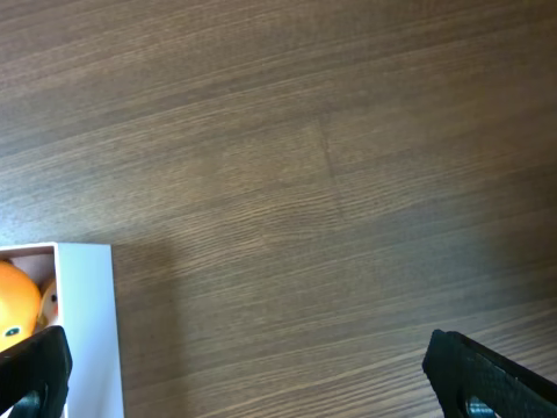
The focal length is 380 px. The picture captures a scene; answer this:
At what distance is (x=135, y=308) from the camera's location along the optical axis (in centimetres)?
32.3

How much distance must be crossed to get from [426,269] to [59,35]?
0.409 m

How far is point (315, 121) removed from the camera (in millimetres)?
351

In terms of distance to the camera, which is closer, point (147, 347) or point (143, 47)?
point (147, 347)

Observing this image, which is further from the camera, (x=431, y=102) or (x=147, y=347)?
(x=431, y=102)

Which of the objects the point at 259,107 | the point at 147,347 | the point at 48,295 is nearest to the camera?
the point at 48,295

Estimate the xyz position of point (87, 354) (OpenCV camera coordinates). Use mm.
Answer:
(-135, 103, 258)

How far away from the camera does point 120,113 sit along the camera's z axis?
34.4 cm

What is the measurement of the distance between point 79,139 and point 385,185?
28.5cm

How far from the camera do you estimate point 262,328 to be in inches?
12.82

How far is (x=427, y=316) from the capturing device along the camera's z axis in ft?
1.092

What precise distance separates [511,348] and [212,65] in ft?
1.206

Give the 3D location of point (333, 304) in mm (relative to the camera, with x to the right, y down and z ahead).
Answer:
(47, 83, 331)

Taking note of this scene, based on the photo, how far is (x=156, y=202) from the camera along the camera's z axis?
0.335m

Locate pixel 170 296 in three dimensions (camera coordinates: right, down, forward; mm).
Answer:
(-95, 77, 326)

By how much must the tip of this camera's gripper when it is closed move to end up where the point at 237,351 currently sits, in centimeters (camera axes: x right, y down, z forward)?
(-3.0, 8.8, 22.8)

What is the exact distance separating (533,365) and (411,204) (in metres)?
0.169

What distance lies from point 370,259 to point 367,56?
0.191m

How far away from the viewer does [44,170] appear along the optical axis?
335 millimetres

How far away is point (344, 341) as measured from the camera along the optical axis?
327mm

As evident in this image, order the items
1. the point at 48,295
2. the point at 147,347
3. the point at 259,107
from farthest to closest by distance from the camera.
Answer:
1. the point at 259,107
2. the point at 147,347
3. the point at 48,295

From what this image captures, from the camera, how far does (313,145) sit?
0.348 metres

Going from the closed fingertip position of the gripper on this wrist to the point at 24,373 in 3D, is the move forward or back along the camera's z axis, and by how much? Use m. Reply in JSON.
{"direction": "back", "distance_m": 0.023}

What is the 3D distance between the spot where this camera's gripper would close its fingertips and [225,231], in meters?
0.244

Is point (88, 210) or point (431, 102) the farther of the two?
point (431, 102)

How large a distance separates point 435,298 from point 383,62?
0.730 feet

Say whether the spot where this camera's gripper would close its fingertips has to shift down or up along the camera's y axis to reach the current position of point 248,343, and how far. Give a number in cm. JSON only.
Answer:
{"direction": "down", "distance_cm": 8.1}
